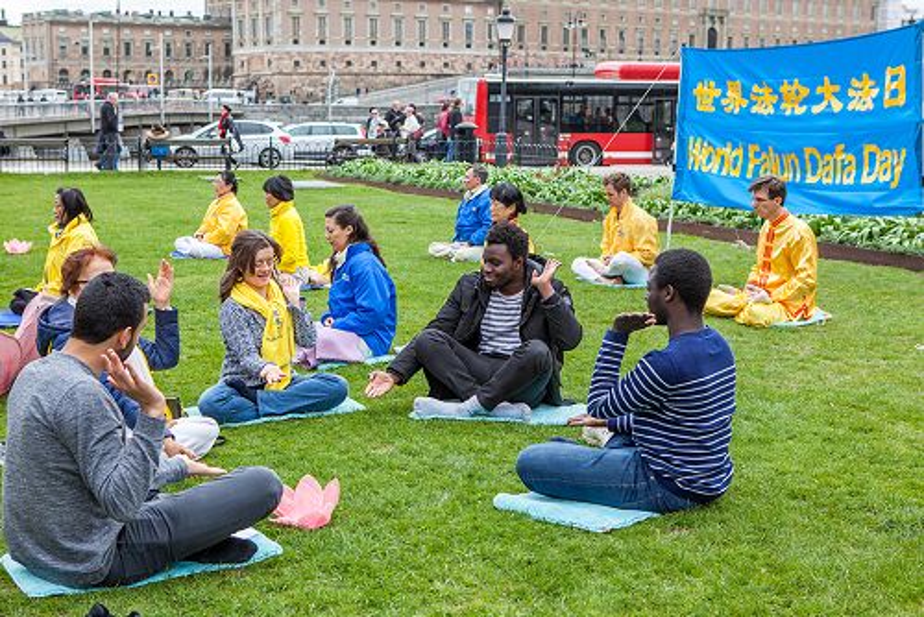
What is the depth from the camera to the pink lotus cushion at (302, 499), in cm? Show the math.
Opposite edges: (279, 502), (339, 501)
Real size across the view ≈ 25.9 cm
Apparent size = √((339 - 279)² + (502 - 501)²) = 60 px
Focal length ≈ 1260 px
Depth = focal length × real size / apparent size = 1260 × 25.9 / 60 = 543.9 cm
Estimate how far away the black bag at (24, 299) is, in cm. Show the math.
Opposite edges: (32, 289), (13, 312)
Real size across the view ≈ 23.7 cm
Apparent size = √((32 - 13)² + (312 - 289)²) = 30 px
Depth = focal length × real size / apparent size = 1260 × 23.7 / 30 = 995.4 cm
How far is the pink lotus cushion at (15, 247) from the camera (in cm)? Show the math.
Opposite edges: (3, 246), (31, 246)
Real size across the view ≈ 32.5 cm
Apparent size = 31 - 3 = 28 px
Depth = focal length × real size / apparent size = 1260 × 32.5 / 28 = 1462.5 cm
